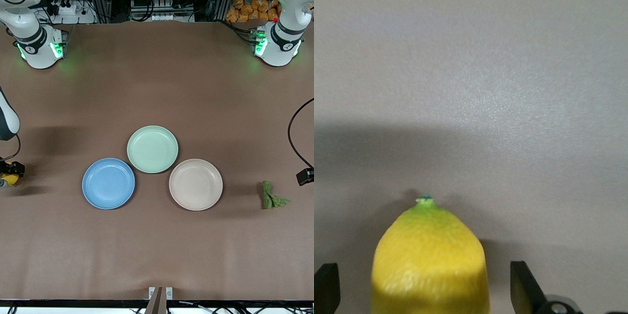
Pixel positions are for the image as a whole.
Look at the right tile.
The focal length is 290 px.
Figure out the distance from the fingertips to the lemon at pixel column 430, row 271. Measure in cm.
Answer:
Looks like 4.2 cm.
